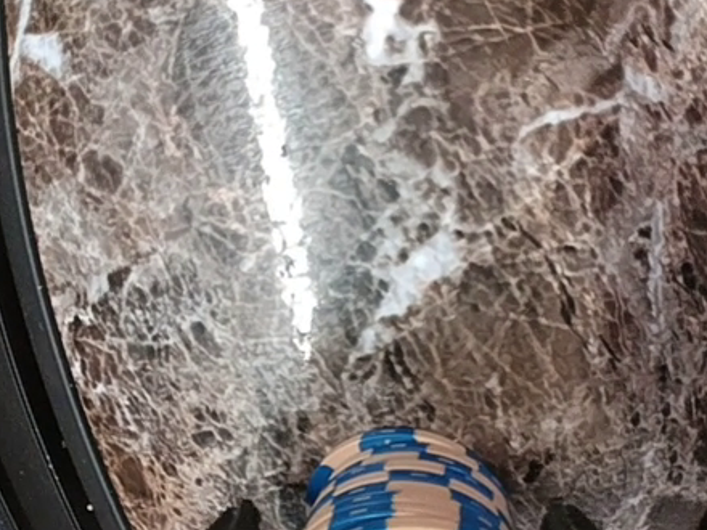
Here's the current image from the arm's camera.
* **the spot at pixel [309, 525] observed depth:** 8 centimetres
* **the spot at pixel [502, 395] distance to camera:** 10 centimetres
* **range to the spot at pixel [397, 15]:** 9 centimetres
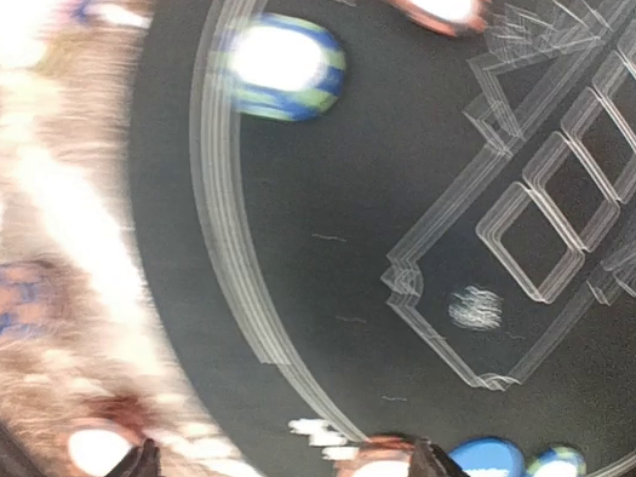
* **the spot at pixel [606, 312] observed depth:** 18 centimetres
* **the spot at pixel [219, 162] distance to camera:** 17 centimetres
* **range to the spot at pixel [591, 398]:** 19 centimetres
